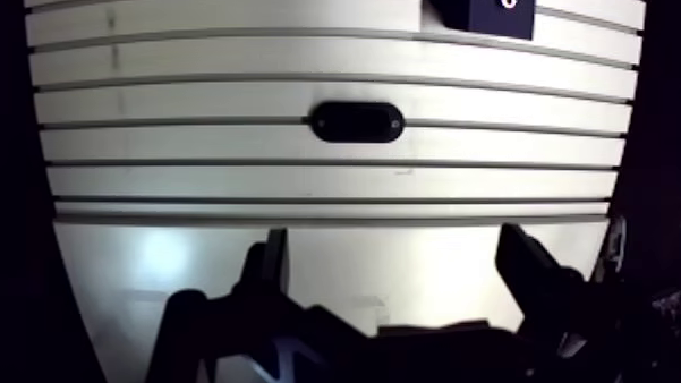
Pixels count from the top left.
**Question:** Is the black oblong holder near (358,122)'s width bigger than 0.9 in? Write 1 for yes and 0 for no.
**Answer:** 1

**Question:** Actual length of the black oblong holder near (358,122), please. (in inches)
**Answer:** 4.4

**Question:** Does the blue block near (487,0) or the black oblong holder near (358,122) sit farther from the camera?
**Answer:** black oblong holder

